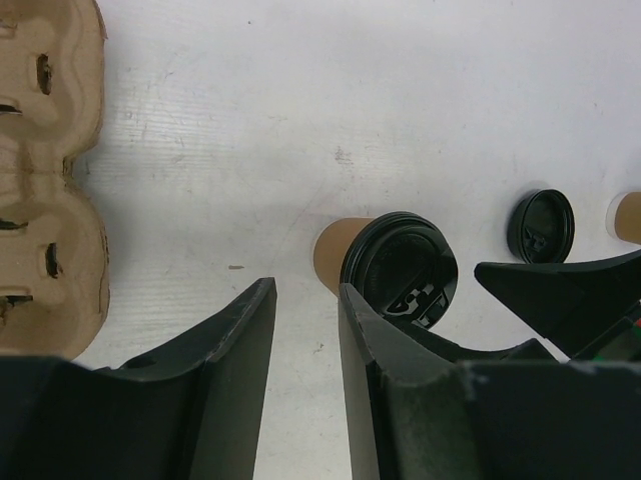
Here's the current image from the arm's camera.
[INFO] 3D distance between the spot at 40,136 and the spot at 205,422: 20.7 centimeters
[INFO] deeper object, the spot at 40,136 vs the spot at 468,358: The spot at 40,136
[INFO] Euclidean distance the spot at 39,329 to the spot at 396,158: 29.8 centimeters
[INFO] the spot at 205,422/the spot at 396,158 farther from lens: The spot at 396,158
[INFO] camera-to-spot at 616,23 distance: 45.9 centimeters
